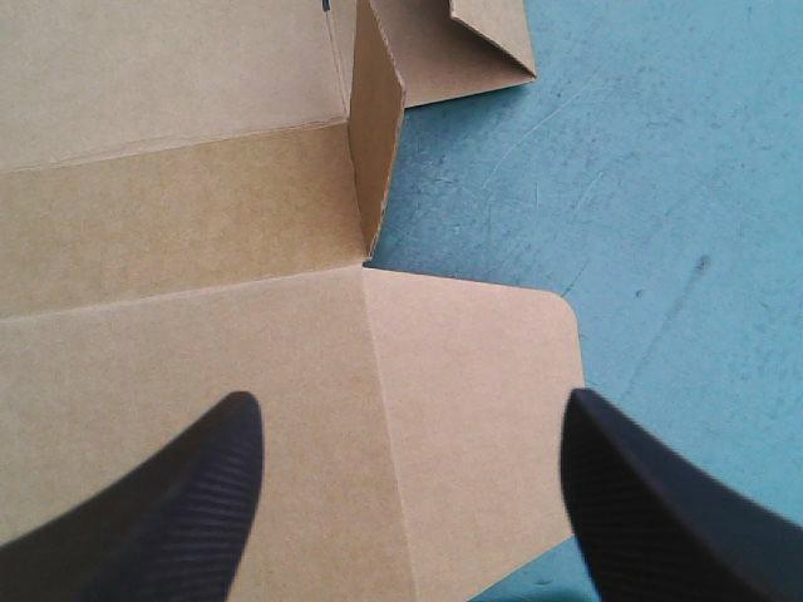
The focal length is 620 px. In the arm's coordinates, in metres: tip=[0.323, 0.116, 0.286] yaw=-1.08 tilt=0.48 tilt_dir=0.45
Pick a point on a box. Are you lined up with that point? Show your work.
Box: pixel (193, 182)
Where the gripper would land: (392, 376)
Gap right in the picture ≈ -0.108 m
Gap up in the picture ≈ 0.102 m
Picture right, in the arm's axes = (cos(yaw), sin(yaw)) = (cos(-1.08), sin(-1.08)) = (0.471, -0.882)
Picture up, in the arm's axes = (-sin(yaw), cos(yaw)) = (0.882, 0.471)
Move = gap right × picture right + gap up × picture up = -0.108 × (0.471, -0.882) + 0.102 × (0.882, 0.471) = (0.039, 0.143) m
Target = tip + move = (0.323, 0.116) + (0.039, 0.143) = (0.362, 0.259) m
Length of the move = √(0.039² + 0.143²) = 0.148 m
Lined up (within 0.02 m)? 0.148 ≥ 0.02, so no
